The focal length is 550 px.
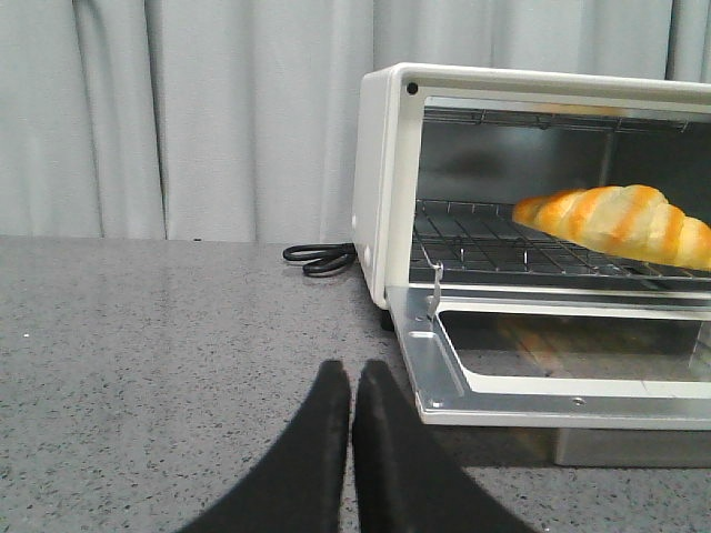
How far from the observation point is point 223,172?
0.658m

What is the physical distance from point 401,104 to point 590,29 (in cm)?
41.3

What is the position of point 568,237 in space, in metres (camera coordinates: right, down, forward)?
(0.165, -0.006, 0.428)

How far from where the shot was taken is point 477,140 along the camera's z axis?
0.621 m

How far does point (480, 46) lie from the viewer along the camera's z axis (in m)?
0.687

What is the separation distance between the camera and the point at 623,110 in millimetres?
402

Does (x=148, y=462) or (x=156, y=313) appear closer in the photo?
(x=148, y=462)

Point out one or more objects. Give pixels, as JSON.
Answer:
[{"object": "black cord", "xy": [320, 258]}]

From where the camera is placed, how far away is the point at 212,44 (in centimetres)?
61.9

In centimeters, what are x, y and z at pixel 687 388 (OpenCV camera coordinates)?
(18.8, 8.2, 31.3)

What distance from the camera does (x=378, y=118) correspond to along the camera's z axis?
1.384 ft

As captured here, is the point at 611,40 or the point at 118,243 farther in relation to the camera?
the point at 611,40

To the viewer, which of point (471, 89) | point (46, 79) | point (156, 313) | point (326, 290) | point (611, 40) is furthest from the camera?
point (611, 40)

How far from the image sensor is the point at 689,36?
0.692 meters

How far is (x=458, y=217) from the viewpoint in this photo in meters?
0.648

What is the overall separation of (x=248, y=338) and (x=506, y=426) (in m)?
0.208

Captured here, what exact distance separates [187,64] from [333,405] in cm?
60.6

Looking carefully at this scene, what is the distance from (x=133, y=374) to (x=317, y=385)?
29.6 cm
